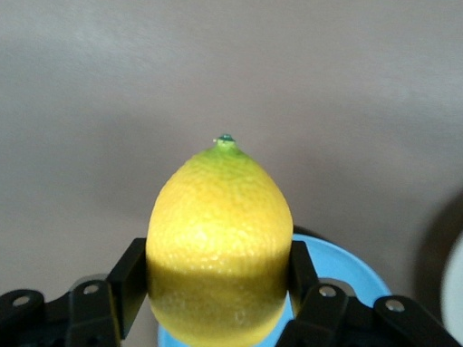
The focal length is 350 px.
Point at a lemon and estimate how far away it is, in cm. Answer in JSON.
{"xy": [219, 240], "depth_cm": 12.0}
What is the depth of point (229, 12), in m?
0.275
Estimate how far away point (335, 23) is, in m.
0.273
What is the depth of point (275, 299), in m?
0.129
